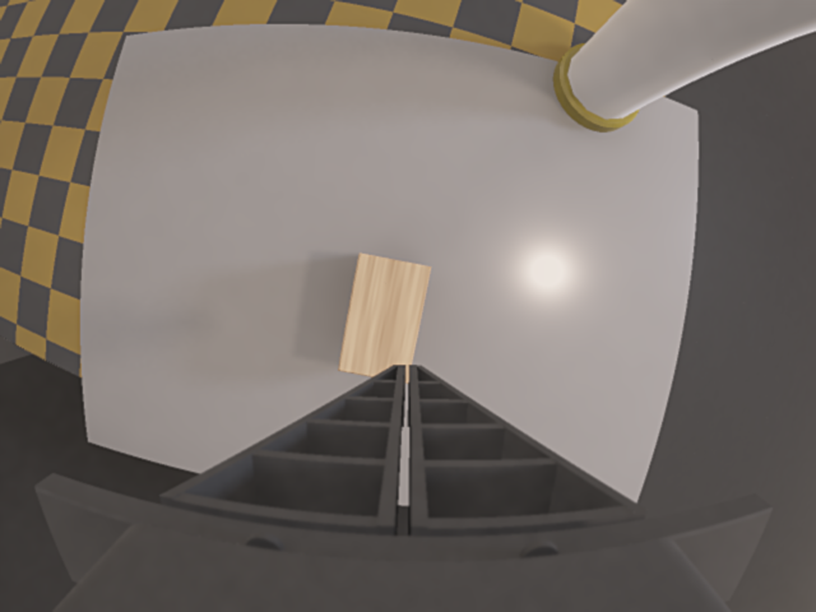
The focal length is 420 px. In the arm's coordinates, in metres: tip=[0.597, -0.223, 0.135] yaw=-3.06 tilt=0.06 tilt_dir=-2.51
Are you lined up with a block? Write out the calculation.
Block: pixel (383, 315)
Where the gripper would land: (398, 321)
Offset right in the image ≈ -0.011 m
Offset up in the image ≈ 0.004 m
Image right, in the arm's axes = (cos(yaw), sin(yaw)) = (cos(-3.06), sin(-3.06)) = (-0.997, -0.082)
Image up, in the arm's axes = (-sin(yaw), cos(yaw)) = (0.082, -0.997)
Move = offset right × image right + offset up × image up = -0.011 × (-0.997, -0.082) + 0.004 × (0.082, -0.997) = (0.011, -0.003) m
New position = tip + move = (0.597, -0.223) + (0.011, -0.003) = (0.608, -0.226) m
Distance to move = √(0.011² + (-0.003)²) = 0.011 m
Lined up (within 0.02 m)? 0.011 < 0.02, so yes
